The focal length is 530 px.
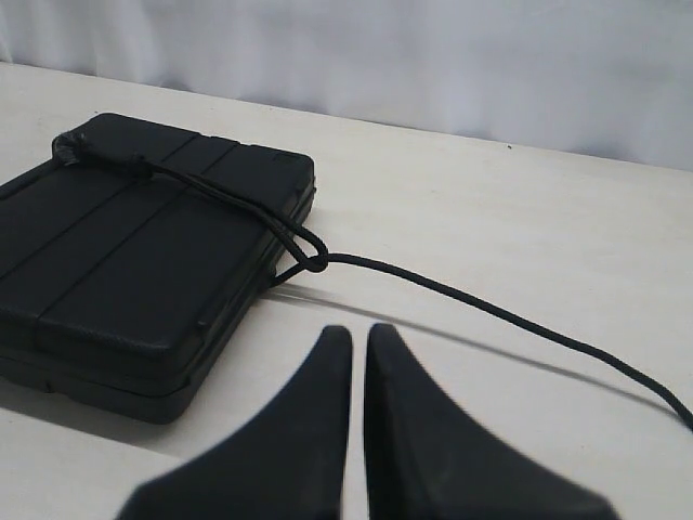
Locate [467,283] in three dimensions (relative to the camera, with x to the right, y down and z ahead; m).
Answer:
(0.098, 0.036, 0.430)

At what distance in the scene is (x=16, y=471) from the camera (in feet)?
0.88

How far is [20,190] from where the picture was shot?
0.37 meters

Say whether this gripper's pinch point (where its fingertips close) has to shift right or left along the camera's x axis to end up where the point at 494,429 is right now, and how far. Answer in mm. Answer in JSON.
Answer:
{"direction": "right", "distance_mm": 87}

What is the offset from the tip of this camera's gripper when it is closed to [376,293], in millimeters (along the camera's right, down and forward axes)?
(22, 7, 286)

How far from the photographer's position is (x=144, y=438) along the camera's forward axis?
29.2cm

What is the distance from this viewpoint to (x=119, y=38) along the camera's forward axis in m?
0.69

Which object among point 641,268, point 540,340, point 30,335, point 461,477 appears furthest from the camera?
point 641,268

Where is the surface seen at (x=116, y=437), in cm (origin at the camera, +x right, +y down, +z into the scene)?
(-12.3, 10.7, 29.0)

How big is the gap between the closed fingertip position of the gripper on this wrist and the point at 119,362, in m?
0.19

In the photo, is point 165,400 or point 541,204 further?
point 541,204

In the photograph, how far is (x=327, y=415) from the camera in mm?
78

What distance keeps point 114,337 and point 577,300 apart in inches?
13.44

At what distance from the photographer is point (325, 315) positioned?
382 millimetres

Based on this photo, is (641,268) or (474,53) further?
(474,53)

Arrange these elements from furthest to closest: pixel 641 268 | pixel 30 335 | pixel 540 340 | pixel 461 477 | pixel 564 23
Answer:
pixel 564 23 > pixel 641 268 > pixel 540 340 > pixel 30 335 > pixel 461 477

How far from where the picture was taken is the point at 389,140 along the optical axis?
647 mm

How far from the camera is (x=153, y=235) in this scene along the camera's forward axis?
1.119 feet

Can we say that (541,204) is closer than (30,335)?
No

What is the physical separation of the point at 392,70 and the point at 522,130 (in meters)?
0.18

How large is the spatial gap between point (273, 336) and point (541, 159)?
1.439 ft

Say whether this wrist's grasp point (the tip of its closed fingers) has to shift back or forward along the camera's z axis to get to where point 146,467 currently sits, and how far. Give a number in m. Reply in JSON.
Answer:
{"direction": "forward", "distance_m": 0.158}

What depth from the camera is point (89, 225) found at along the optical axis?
345 millimetres

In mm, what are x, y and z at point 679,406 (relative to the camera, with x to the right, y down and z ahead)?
(212, 107, 342)

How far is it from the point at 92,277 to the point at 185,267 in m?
0.05

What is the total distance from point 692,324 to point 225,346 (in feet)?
1.17

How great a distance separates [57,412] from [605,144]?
2.067ft
